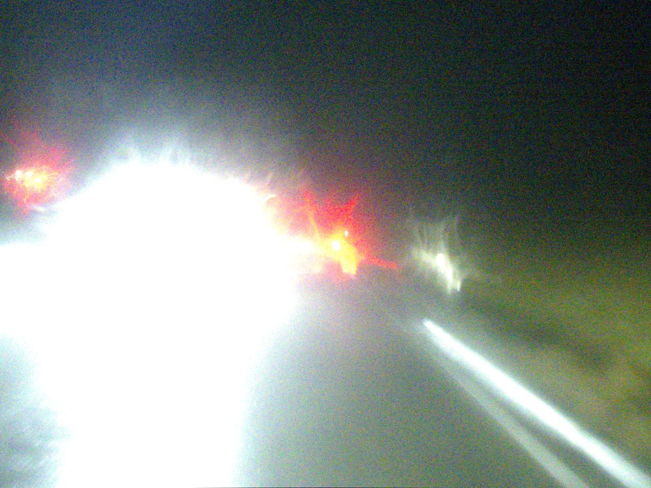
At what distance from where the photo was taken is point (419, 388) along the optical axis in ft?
41.2

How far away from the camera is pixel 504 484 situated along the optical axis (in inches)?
321

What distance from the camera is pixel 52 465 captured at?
8676 millimetres

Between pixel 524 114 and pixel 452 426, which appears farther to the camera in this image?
pixel 524 114

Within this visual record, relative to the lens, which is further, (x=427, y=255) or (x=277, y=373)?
(x=427, y=255)

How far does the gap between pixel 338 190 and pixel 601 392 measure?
16.6 m

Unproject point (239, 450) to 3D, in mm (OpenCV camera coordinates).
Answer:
(-569, 1353, 9173)

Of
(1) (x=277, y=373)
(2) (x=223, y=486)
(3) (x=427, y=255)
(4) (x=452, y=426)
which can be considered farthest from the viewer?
(3) (x=427, y=255)

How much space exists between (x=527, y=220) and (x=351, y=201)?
7.32 metres

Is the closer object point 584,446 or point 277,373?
point 584,446

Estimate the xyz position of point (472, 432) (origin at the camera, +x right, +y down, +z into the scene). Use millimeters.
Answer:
(1077, 1366, 10205)

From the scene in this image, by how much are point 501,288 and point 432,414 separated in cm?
1306

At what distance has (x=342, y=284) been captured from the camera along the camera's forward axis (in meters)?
26.8

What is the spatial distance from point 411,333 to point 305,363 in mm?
4746

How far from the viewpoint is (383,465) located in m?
8.57

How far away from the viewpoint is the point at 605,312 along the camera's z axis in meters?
16.3

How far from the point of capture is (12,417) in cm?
1054

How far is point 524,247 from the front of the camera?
2814cm

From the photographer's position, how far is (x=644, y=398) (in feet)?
33.3

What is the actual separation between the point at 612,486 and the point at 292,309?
62.5 ft

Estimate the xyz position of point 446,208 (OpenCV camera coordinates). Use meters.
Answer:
(2.05, -0.59, 23.53)

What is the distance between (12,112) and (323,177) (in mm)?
19573

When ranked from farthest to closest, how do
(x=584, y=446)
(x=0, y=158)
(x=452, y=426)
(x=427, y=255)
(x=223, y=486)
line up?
1. (x=0, y=158)
2. (x=427, y=255)
3. (x=452, y=426)
4. (x=584, y=446)
5. (x=223, y=486)
